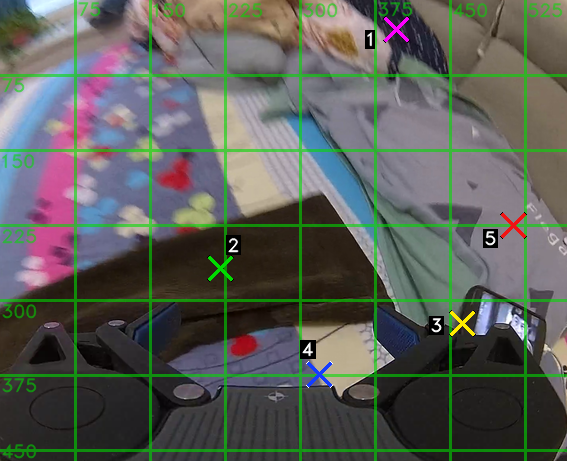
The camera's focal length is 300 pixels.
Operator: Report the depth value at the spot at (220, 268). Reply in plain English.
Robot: The spot at (220, 268) appears at a camera distance of 14.9 inches.
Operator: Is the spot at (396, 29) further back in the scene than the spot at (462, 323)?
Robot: yes
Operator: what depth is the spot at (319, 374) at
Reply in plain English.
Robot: From where the picture was taken, the spot at (319, 374) is about 12.8 inches away.
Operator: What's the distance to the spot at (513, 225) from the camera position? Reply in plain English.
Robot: The z-distance from the camera to the spot at (513, 225) is 13.4 inches.
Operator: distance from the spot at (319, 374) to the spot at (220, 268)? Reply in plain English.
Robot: Measured point to point, the spot at (319, 374) and the spot at (220, 268) are 7.2 inches apart.
